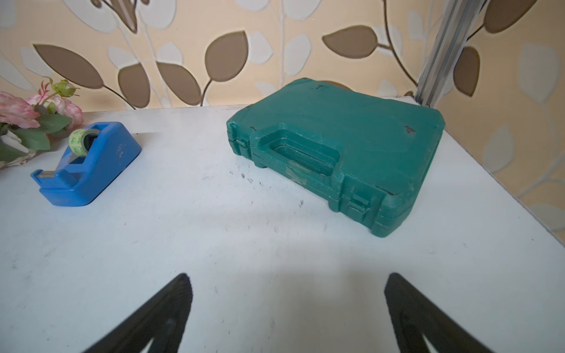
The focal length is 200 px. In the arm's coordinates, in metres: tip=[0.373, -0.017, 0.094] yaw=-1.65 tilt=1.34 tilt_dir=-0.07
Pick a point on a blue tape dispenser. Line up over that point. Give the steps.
Blue tape dispenser: at (103, 148)
Going straight down, the gripper lands at: (294, 337)
Offset right in the image ≈ -0.254 m
Offset up in the image ≈ 0.182 m
Image right, in the arm's axes = (cos(yaw), sin(yaw)) = (cos(-1.65), sin(-1.65)) = (-0.079, -0.997)
Image up, in the arm's axes = (-sin(yaw), cos(yaw)) = (0.997, -0.079)
Move = offset right × image right + offset up × image up = -0.254 × (-0.079, -0.997) + 0.182 × (0.997, -0.079) = (0.202, 0.239) m
New position = tip + move = (0.373, -0.017) + (0.202, 0.239) = (0.575, 0.222) m
Length of the move = √(0.202² + 0.239²) = 0.313 m
Lined up already (within 0.02 m)? 0.313 ≥ 0.02, so no
